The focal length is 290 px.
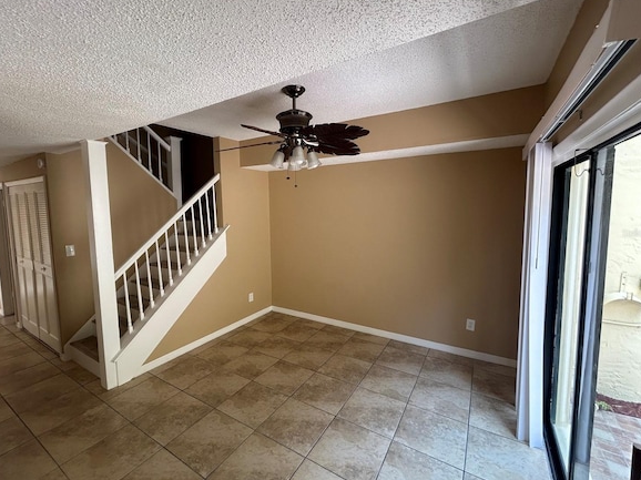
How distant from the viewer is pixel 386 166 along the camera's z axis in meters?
3.44

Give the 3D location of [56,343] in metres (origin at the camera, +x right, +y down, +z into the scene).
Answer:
(-3.03, 1.18, 3.22)

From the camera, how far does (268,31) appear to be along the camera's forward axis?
1.01 meters

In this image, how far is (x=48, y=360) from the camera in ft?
10.2

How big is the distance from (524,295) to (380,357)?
1617 millimetres

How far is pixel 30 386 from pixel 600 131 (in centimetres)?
454

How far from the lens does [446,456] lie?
78.2 inches

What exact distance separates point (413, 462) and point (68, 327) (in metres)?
3.65

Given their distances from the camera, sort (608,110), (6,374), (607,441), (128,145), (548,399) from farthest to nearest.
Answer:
(128,145)
(6,374)
(548,399)
(607,441)
(608,110)

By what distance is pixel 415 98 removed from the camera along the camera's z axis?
241cm

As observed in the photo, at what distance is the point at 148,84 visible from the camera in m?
1.38

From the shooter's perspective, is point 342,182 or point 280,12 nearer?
point 280,12

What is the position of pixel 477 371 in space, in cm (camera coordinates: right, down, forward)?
(154, 130, 295)

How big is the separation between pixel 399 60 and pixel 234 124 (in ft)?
6.07

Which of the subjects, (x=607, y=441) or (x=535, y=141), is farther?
(x=535, y=141)

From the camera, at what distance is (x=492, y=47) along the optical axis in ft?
5.46

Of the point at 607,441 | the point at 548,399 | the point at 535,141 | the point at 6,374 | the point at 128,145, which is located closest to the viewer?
the point at 607,441

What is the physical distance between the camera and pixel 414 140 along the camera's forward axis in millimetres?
2684

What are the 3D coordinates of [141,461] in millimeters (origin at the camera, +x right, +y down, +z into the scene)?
(-1166, 1436, 1867)

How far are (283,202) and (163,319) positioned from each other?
2.15 m

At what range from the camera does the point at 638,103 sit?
94 cm

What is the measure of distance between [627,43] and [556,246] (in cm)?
172

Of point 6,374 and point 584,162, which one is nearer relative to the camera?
point 584,162
